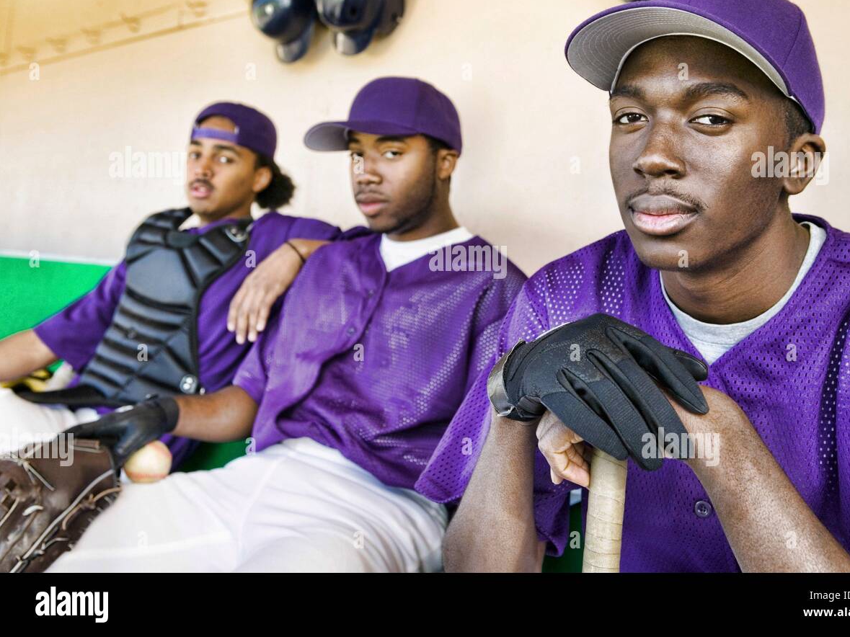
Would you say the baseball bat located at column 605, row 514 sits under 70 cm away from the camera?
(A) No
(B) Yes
A
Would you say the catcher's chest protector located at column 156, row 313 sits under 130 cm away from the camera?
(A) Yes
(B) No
B
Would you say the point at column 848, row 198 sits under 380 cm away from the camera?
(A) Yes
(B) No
A
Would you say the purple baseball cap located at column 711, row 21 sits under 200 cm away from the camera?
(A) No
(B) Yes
B
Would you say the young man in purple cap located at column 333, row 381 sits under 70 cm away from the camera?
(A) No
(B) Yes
A
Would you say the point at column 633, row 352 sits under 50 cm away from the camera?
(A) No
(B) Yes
A
